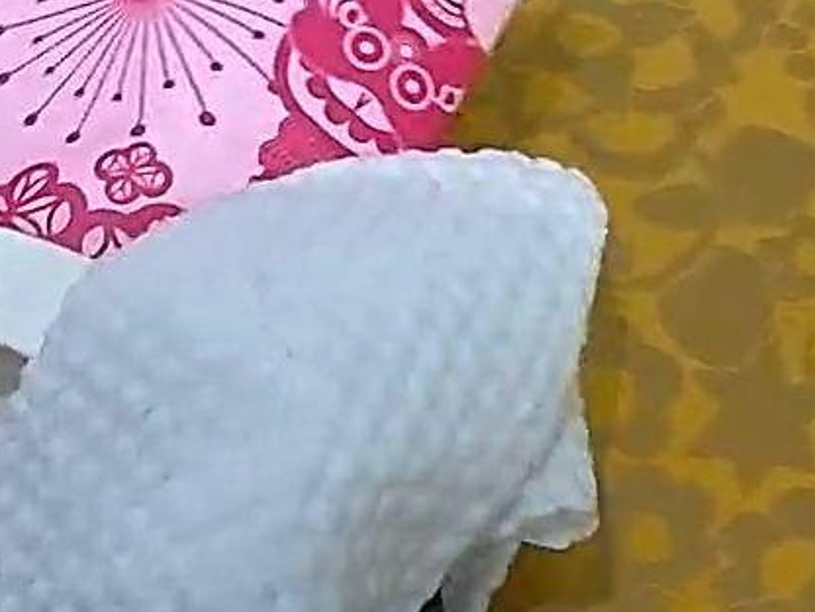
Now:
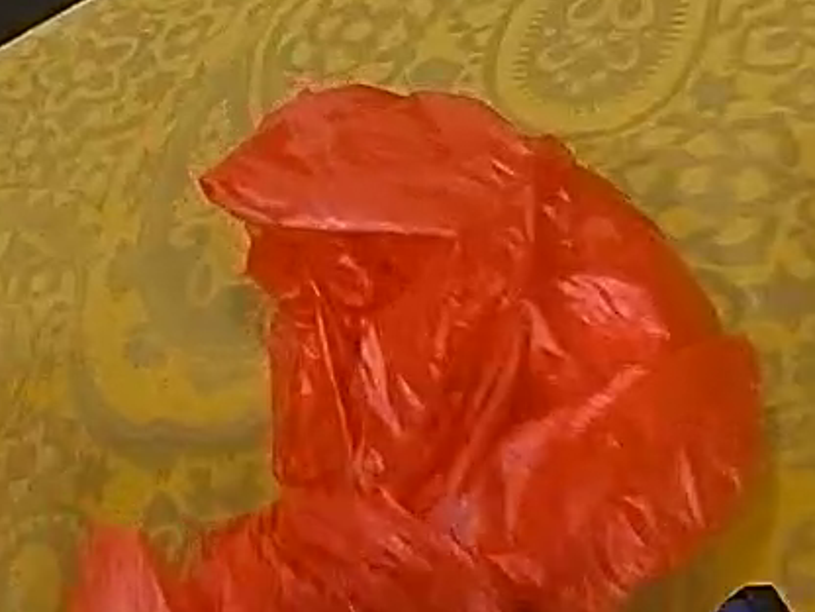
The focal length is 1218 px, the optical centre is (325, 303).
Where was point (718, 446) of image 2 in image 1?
out of view
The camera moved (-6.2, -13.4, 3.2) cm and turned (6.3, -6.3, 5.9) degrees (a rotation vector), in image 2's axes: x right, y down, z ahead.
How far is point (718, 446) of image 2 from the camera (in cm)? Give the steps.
Same point in image 1: out of view, so can't triangulate
Depth by eye ≈ 18.4 cm
